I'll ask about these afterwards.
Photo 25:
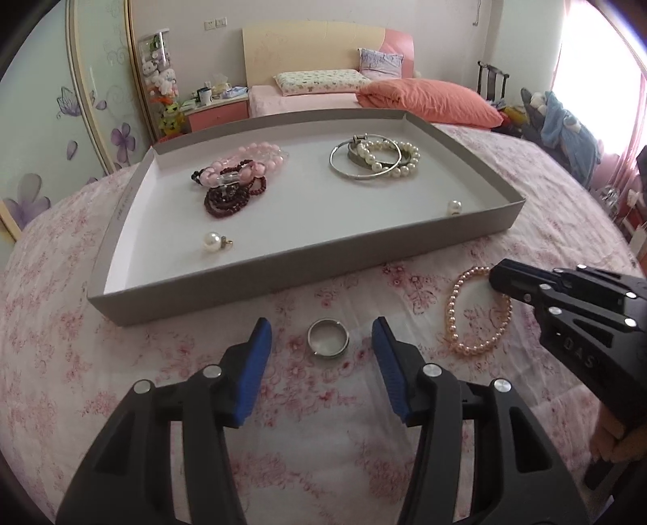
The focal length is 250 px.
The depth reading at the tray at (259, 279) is 4.8 in.
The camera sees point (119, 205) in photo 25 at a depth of 5.6 in.
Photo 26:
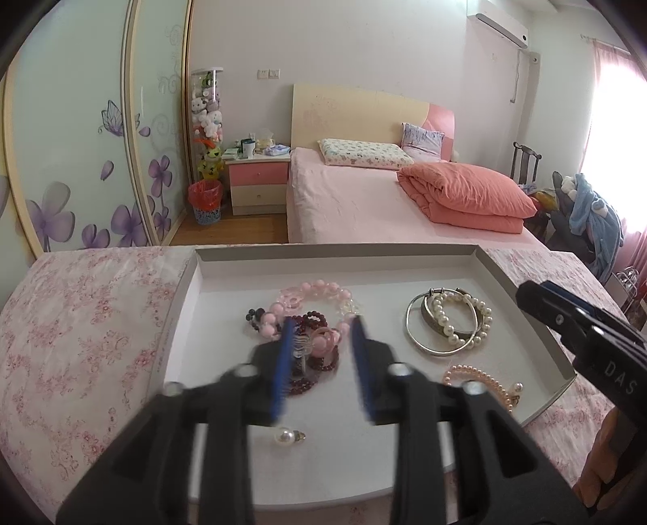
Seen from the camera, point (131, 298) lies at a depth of 7.7 in.
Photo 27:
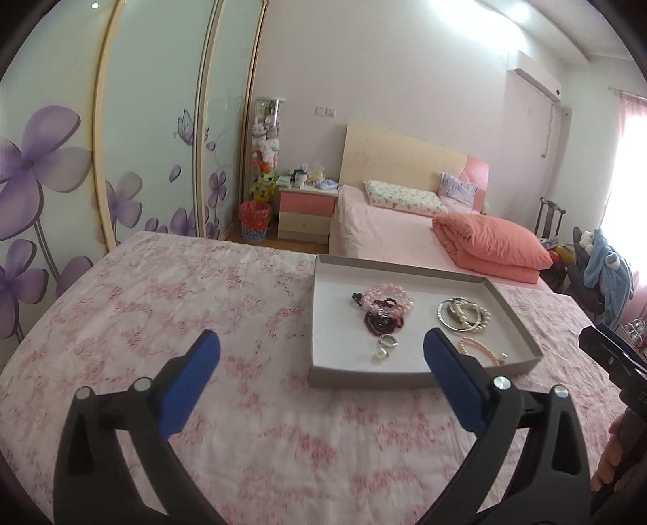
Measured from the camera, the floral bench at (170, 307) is 10.7 in away.
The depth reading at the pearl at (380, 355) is 10.2 in.
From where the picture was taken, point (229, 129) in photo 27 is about 62.1 in away.
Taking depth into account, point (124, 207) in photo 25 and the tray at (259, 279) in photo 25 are 5.6 in apart.
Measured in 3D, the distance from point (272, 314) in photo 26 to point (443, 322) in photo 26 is 5.6 in.
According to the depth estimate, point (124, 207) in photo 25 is 5.9 in from the camera.
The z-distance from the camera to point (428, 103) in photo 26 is 66.9 in.
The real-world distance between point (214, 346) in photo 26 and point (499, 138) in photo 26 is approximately 122.1 in.
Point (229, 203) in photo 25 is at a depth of 7.1 in.
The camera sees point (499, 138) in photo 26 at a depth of 77.9 in.
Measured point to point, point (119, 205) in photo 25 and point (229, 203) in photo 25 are 3.7 in apart.
